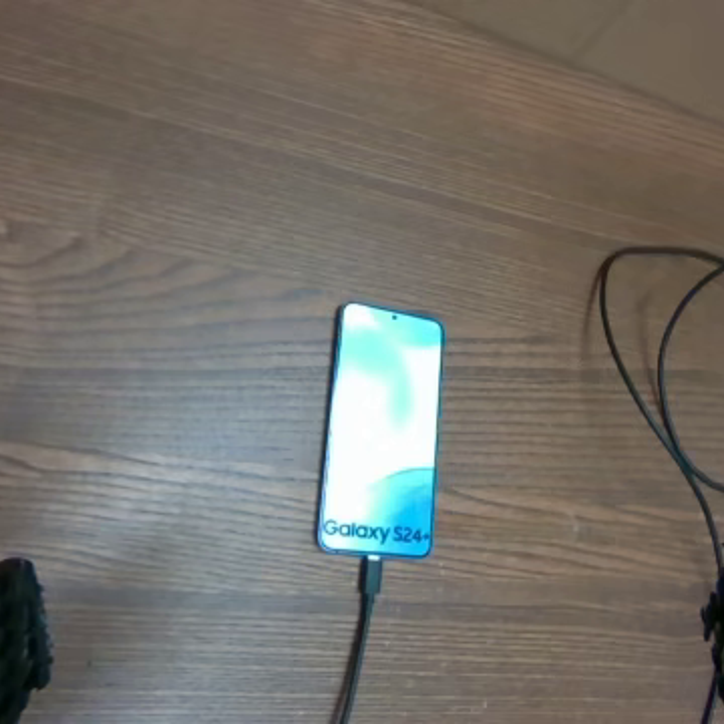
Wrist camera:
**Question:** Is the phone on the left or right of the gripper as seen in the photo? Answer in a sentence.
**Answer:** Relative to the end effector, the phone falls on the right.

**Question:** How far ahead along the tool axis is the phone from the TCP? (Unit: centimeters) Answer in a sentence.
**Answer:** Depth-wise, along the approach, the phone lies in front of the fingers by 29.0cm.

